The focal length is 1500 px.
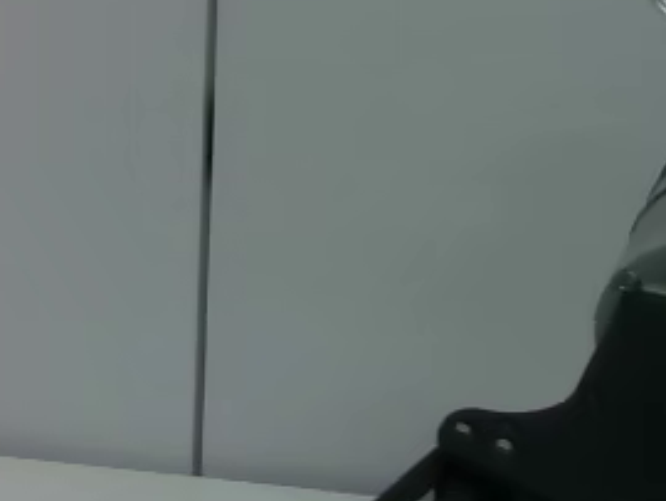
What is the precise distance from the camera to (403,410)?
0.79 meters

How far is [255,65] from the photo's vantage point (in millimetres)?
762

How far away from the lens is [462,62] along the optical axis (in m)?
0.75

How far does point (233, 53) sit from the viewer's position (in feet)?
2.50

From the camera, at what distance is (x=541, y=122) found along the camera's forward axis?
0.75 meters

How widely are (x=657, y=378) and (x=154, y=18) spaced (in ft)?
1.59

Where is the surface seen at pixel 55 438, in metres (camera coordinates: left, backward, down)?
(0.153, -0.823, 0.104)

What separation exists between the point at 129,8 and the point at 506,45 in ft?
0.63

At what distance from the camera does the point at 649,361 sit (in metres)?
0.33

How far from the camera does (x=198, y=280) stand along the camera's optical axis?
2.598 feet

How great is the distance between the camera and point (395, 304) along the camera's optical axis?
2.554ft

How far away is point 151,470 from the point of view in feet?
2.68

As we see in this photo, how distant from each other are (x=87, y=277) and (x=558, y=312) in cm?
24.9

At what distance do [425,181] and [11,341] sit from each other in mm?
244

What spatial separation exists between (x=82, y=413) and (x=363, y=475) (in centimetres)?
15.8

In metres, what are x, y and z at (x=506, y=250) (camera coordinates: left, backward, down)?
(-0.088, -0.764, 0.000)

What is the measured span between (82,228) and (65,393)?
9.4 cm

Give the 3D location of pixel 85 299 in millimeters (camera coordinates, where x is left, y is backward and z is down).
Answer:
(133, -804, 27)
